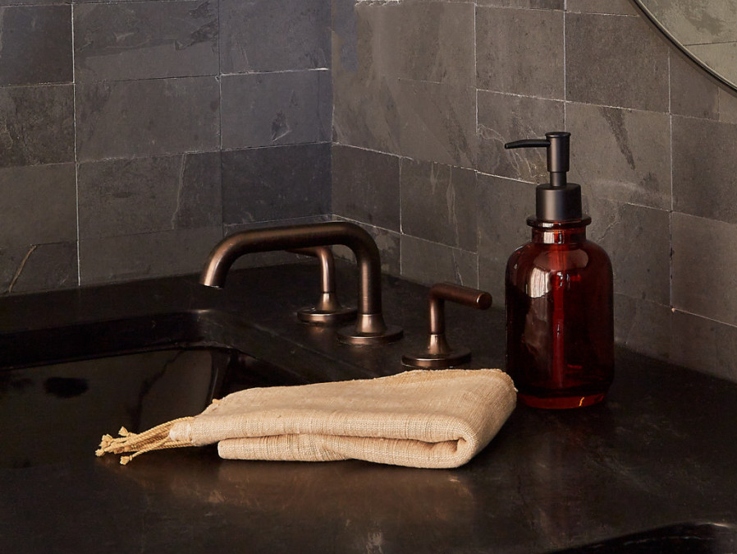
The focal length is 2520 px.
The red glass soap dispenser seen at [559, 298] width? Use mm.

I'd put it at 70 millimeters.

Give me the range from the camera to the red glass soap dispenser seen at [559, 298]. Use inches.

The camera is 64.6 inches from the red glass soap dispenser seen at [559, 298].

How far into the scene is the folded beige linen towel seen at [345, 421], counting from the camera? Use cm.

Somewhere near 156.2 centimeters.

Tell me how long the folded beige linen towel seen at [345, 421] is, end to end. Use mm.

260 millimeters end to end.

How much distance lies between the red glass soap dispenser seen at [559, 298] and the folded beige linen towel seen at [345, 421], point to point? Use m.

About 0.168 meters, straight-line.

